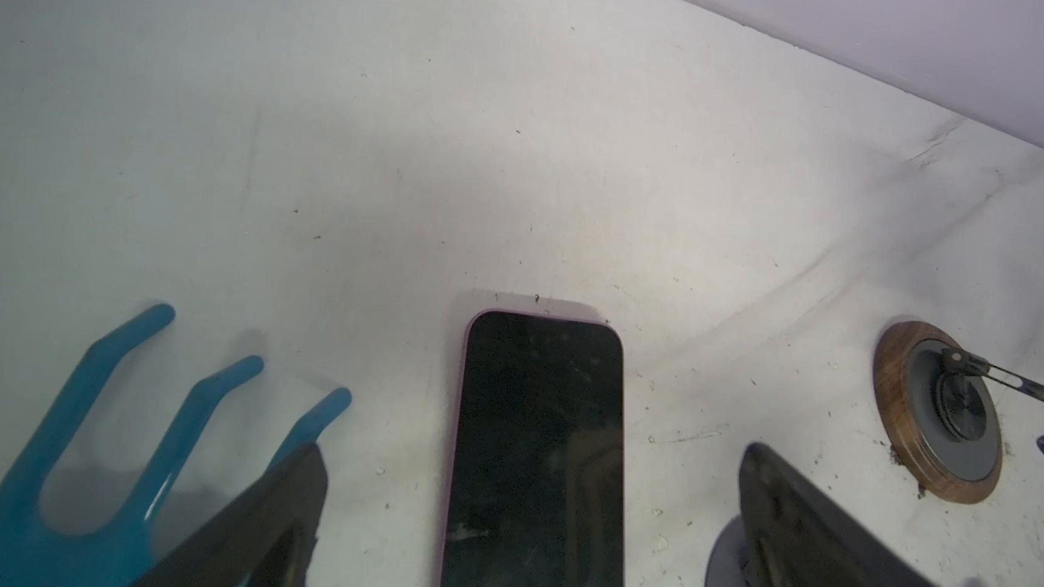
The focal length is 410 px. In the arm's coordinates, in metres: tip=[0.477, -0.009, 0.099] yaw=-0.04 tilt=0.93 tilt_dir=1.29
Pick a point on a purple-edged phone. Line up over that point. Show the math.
Purple-edged phone: pixel (536, 489)
Where the gripper would land: (481, 451)
Error right in the image ≈ 0.023 m
Error up in the image ≈ -0.012 m
Image right, in the arm's axes = (cos(yaw), sin(yaw)) = (cos(-0.04), sin(-0.04)) = (0.999, -0.040)
Image up, in the arm's axes = (-sin(yaw), cos(yaw)) = (0.040, 0.999)
Move = error right * image right + error up * image up = 0.023 * (0.999, -0.040) + (-0.012) * (0.040, 0.999) = (0.022, -0.013) m
Target = tip + move = (0.477, -0.009) + (0.022, -0.013) = (0.499, -0.022) m
Length of the move = sqrt(0.022^2 + (-0.013)^2) = 0.026 m
Lined up to begin with (within 0.02 m)? 0.026 >= 0.02, so no
